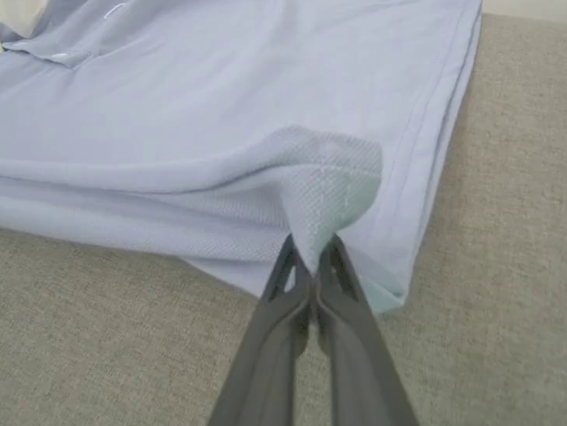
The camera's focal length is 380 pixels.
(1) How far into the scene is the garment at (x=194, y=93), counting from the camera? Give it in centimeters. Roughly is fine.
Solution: 25 centimeters.
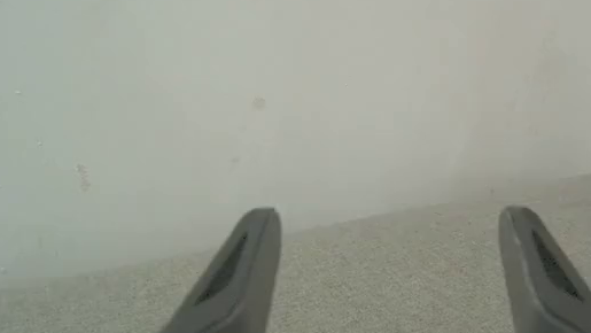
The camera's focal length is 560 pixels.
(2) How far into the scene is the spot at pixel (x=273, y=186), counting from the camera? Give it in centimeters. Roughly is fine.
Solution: 50 centimeters.
